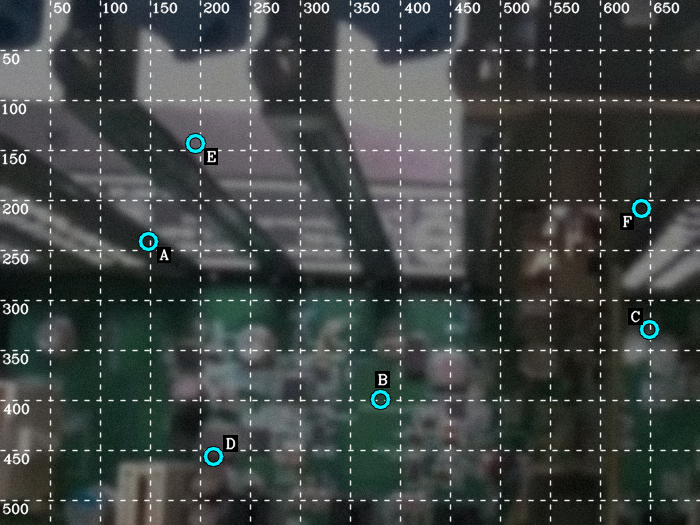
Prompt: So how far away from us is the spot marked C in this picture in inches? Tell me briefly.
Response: Depth: 8.1 inches.

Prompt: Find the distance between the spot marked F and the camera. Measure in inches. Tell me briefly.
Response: Approximately 5.3 inches.

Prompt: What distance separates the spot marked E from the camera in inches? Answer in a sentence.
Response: That's 4.9 inches.

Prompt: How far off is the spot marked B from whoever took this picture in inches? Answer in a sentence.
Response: It's about 8.2 inches away.

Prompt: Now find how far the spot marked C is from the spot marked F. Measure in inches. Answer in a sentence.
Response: It's about 3.0 inches.

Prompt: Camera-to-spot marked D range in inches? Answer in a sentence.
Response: That's 8.3 inches.

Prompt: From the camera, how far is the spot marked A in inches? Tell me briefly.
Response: Estimated at 7.3 inches.

